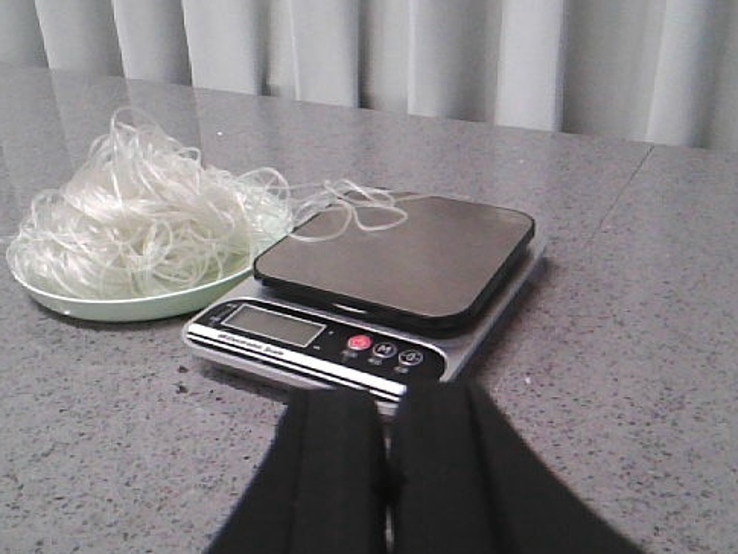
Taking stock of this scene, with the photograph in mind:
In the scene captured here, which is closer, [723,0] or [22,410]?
[22,410]

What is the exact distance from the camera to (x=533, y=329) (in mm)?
433

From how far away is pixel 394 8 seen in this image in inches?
31.36

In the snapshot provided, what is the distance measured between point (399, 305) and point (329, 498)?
31.0 centimetres

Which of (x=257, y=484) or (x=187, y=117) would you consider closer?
(x=257, y=484)

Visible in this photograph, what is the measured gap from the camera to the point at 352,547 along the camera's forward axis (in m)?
0.077

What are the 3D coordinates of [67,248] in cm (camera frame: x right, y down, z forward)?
(-18.3, -1.7, 45.7)

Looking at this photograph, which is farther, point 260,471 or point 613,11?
point 613,11

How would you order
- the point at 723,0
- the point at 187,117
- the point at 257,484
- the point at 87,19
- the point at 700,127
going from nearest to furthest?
the point at 257,484 → the point at 723,0 → the point at 700,127 → the point at 187,117 → the point at 87,19

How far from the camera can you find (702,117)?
0.693 metres

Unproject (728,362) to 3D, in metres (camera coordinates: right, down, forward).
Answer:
(0.189, 0.045, 0.401)

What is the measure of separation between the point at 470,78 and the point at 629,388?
1.638 ft

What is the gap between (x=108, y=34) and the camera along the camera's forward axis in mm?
1034

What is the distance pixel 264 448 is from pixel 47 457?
10.0 cm

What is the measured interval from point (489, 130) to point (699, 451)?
470 mm

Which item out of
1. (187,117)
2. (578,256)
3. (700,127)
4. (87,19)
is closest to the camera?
(578,256)

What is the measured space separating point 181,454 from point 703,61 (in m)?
0.569

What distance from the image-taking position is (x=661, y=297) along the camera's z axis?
46.1cm

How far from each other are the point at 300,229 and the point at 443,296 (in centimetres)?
12.0

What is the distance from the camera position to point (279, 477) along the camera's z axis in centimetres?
8.8

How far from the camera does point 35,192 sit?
2.124ft

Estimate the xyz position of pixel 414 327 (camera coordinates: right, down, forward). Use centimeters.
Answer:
(2.4, 2.7, 39.6)

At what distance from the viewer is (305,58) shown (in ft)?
2.797
